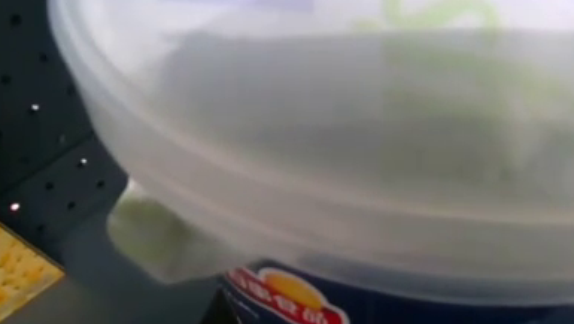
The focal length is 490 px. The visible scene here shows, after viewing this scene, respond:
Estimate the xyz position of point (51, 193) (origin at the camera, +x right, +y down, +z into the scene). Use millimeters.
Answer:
(-151, 21, 341)

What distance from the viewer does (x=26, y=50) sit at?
0.29 metres

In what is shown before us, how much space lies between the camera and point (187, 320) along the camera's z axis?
0.972ft

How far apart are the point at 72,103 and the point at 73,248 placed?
0.326 feet

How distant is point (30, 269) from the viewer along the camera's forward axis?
317 millimetres

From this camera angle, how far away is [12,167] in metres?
0.32

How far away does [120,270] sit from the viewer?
1.083 feet

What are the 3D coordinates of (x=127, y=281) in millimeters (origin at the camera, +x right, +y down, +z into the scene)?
(-101, 76, 323)

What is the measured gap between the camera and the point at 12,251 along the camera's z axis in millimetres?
301

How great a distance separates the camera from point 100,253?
34.4cm

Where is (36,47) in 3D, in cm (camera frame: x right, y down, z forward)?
(-13.5, -6.1, 29.4)

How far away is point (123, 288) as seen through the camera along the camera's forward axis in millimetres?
320

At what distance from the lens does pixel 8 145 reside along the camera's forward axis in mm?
310

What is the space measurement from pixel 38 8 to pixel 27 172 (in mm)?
99

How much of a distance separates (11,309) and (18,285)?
0.82 inches
